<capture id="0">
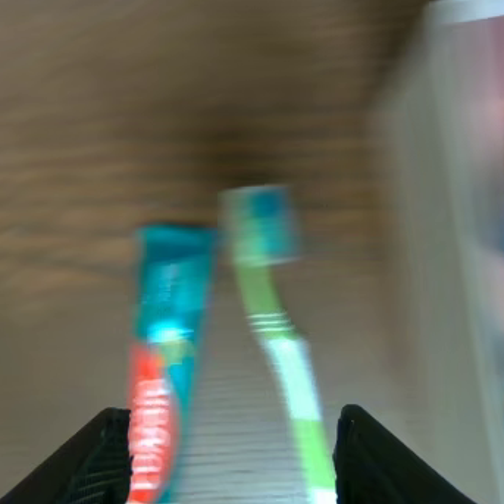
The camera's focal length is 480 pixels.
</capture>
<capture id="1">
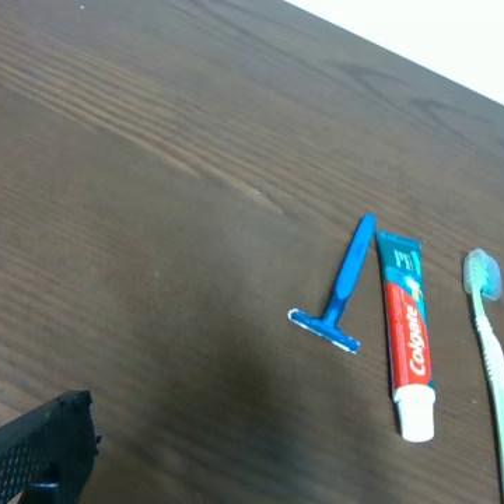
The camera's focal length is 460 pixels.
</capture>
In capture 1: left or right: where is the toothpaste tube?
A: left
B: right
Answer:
B
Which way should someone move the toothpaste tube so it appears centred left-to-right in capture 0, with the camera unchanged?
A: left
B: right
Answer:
B
